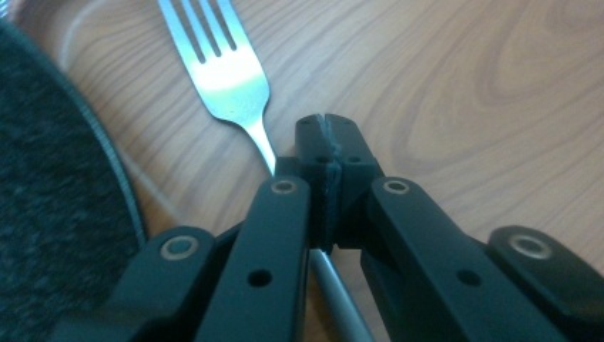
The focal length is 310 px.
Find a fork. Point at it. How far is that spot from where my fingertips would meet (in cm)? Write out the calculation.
Where the fingertips would meet: pixel (315, 157), depth: about 10.8 cm
Fork: pixel (232, 79), depth: about 10.8 cm
Forward = object depth - fingertip depth = 10.8 - 10.8 = 0.0 cm
Right of the fingertips: about -2.9 cm
Down from the fingertips: about -2.8 cm
Total distance = sqrt(forward^2 + right^2 + down^2) = sqrt(0.0^2 + (-2.9)^2 + (-2.8)^2) = 4.0 cm
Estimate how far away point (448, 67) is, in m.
0.120
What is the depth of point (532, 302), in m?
0.054
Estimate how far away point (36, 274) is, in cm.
8.3
